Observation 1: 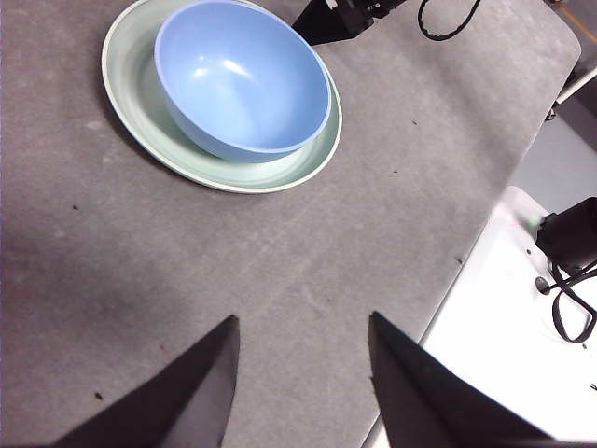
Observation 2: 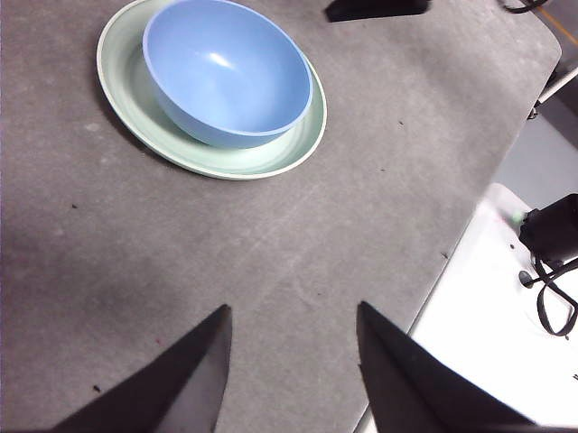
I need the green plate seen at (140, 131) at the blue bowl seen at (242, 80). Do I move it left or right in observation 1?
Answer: right
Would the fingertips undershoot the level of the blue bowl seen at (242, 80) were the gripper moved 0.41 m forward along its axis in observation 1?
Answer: no
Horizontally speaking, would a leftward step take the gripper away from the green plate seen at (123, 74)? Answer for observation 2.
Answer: no
